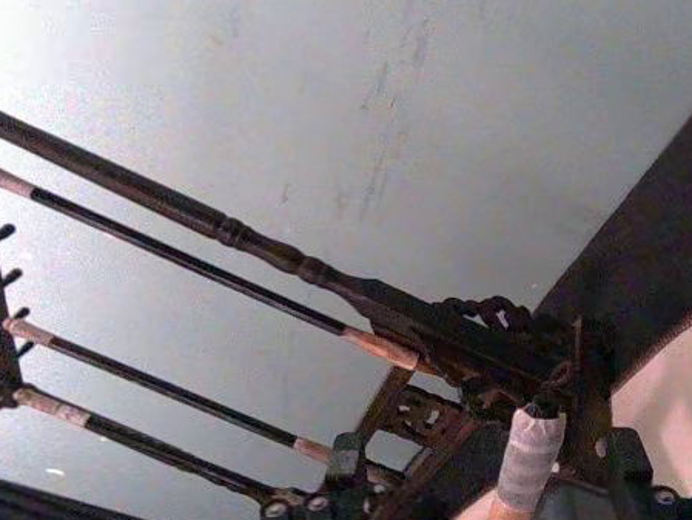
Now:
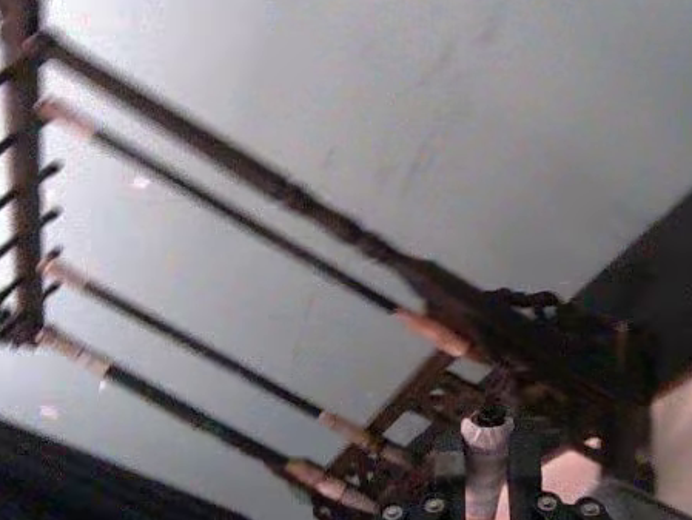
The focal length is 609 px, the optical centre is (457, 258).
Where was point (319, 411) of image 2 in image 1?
[293, 439]
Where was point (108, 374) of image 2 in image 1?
[88, 426]
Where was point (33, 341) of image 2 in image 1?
[12, 400]
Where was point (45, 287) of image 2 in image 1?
[18, 347]
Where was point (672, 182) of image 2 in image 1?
[618, 177]
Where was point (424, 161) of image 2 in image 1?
[376, 183]
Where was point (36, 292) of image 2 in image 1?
[9, 352]
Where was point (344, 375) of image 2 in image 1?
[332, 404]
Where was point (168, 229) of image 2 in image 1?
[140, 278]
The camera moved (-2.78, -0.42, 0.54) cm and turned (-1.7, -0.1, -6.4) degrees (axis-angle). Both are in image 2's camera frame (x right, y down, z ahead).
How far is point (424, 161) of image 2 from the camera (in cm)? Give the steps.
Same point in image 1: (376, 183)
Lens distortion: small
Without the rotation = (376, 183) rotated by (1.7, 0.1, 6.4) degrees = (387, 156)
Disparity in x = 387 - 424 = -37 px
Pixels from centre = 387 - 457 = -70 px
Depth = (focal length * move right - pixels from centre * move ahead) / disparity = (609 * (-2.78) - (-70) * 0.54) / (-37) = (-1693.02 - (-37.8)) / (-37) = -1655.22 / (-37) = 44.7 cm
